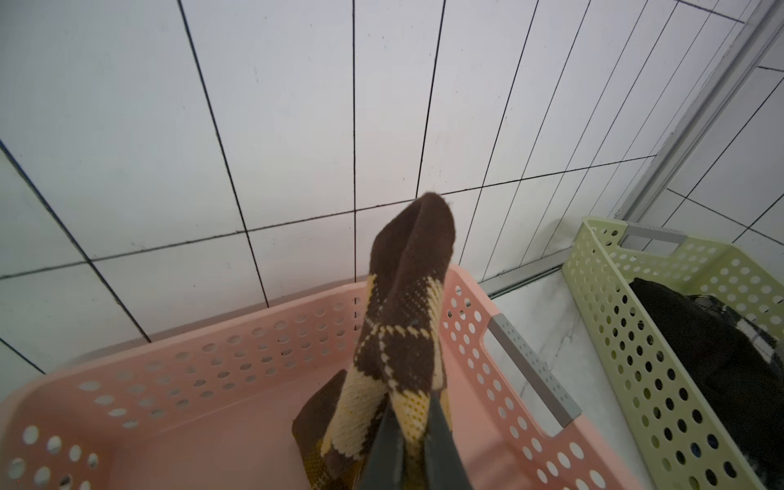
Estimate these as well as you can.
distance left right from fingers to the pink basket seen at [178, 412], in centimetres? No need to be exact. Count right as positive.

-16

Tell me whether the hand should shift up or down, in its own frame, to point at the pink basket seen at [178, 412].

down

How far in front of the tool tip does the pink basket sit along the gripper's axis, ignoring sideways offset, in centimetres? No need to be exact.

6

